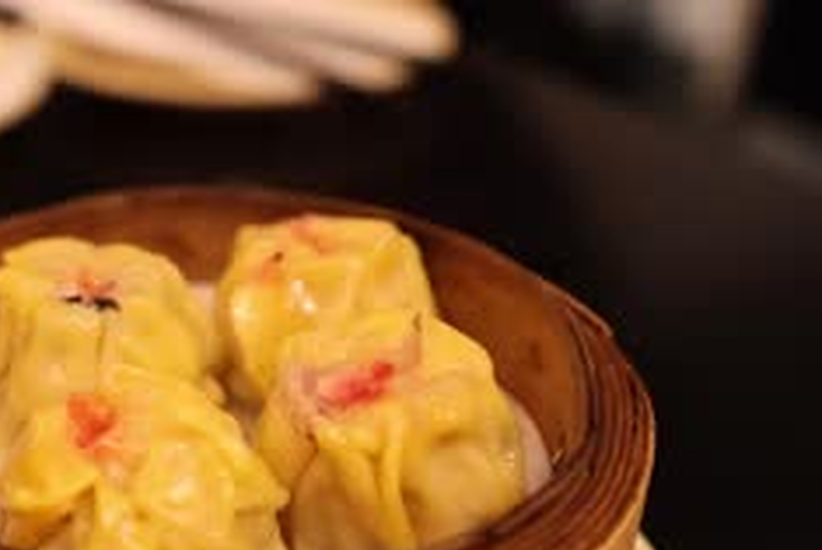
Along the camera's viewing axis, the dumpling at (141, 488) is 16 inches out.
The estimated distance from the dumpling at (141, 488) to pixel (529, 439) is 3 inches.
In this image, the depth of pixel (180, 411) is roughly 16 inches.
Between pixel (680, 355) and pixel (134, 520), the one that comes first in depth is pixel (134, 520).
